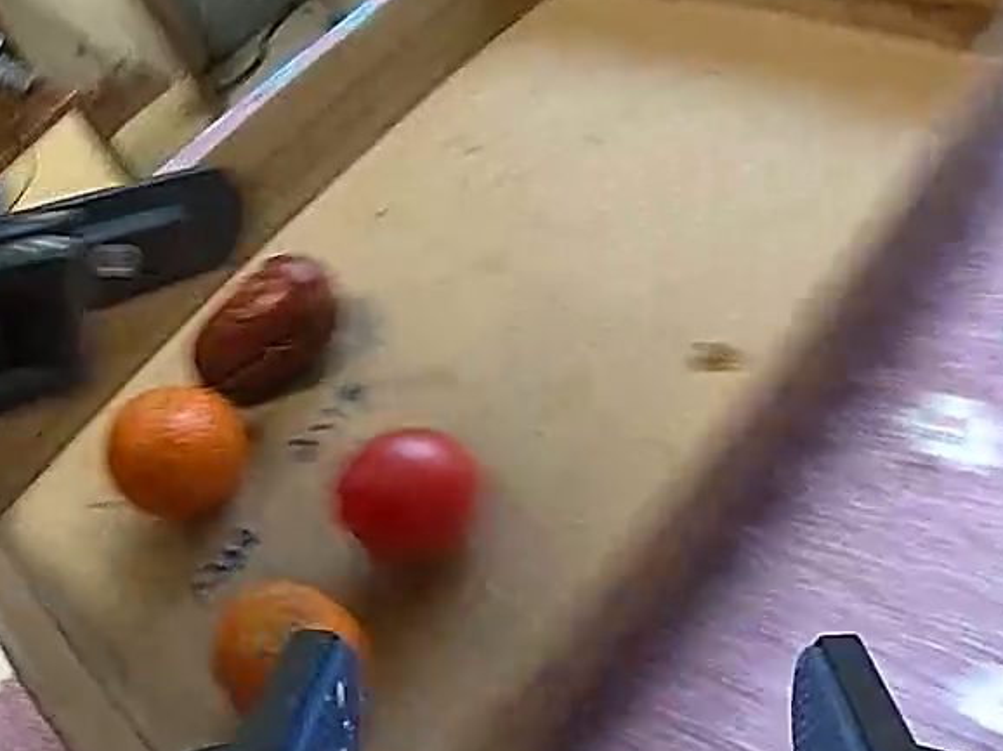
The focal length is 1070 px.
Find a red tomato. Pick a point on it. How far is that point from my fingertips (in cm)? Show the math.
Where the fingertips would meet: at (579, 678), depth ≈ 12.9 cm
Red tomato: at (412, 484), depth ≈ 22.1 cm
Ahead = object depth - fingertip depth = 22.1 - 12.9 = 9.2 cm
Right of the fingertips ≈ -3.4 cm
Down from the fingertips ≈ -1.6 cm
Total distance = √(ahead² + right² + down²) = √(9.2² + (-3.4)² + (-1.6)²) = 9.9 cm
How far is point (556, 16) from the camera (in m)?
0.382
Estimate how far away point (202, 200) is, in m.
0.175
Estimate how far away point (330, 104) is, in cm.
34.9
